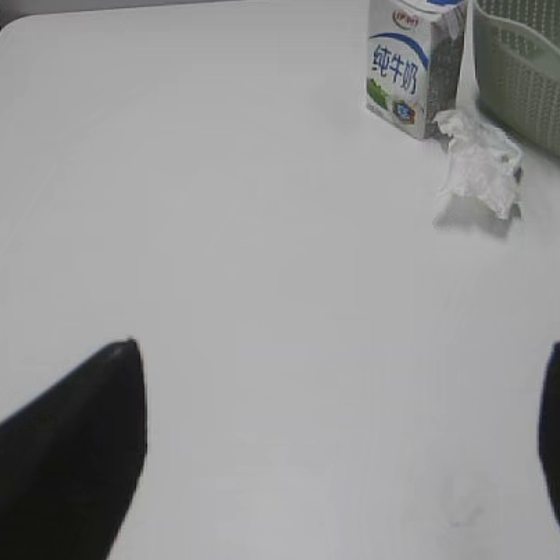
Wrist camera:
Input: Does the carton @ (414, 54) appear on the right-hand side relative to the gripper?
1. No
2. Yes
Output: 2
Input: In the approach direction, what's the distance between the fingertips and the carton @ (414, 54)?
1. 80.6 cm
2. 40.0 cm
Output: 2
